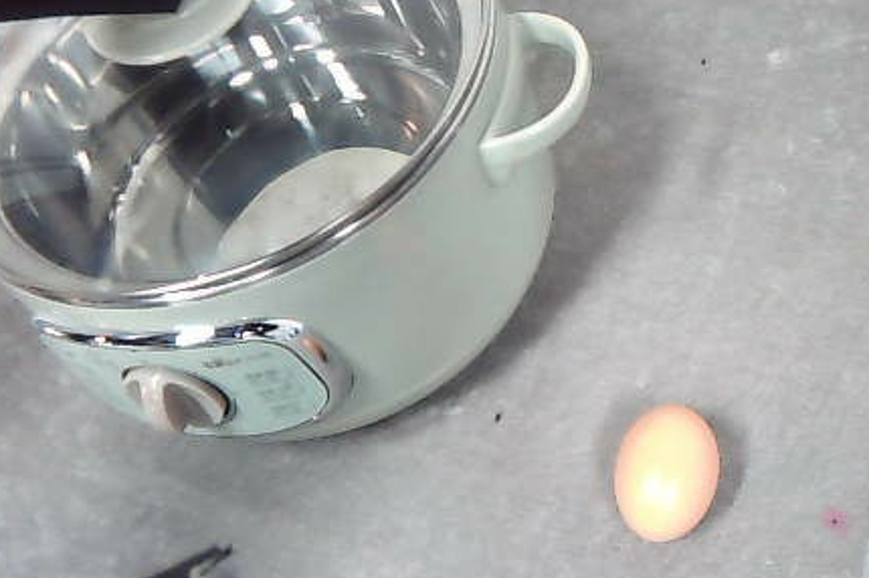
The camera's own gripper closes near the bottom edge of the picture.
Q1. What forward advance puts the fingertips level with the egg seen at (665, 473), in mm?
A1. Around 215 mm to go.

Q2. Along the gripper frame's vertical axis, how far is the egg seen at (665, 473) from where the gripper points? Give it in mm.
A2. The gripper should go 90 mm down.

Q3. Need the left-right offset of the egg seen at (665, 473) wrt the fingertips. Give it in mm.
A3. Should be 38 mm right.

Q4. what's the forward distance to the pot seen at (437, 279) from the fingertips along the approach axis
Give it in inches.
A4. About 9.5 in, forward only.

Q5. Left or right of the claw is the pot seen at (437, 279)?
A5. Left for the pot seen at (437, 279).

